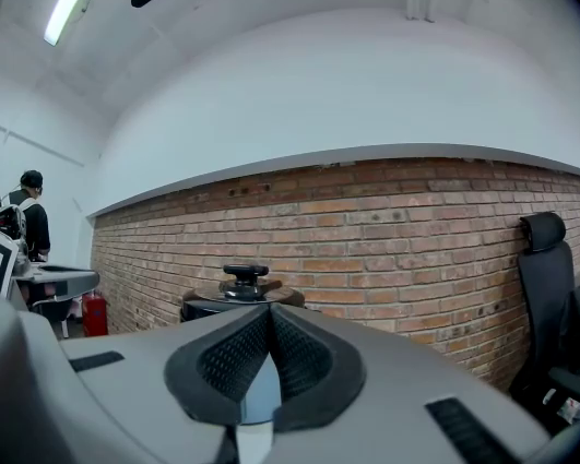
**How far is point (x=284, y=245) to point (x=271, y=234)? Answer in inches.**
About 3 in

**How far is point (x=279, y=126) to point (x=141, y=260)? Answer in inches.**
About 49 in

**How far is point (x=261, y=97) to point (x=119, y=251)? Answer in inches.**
About 65 in

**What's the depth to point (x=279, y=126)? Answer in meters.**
About 0.61 m

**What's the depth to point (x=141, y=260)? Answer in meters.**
About 0.90 m

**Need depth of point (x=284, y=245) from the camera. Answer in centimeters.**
About 68 cm

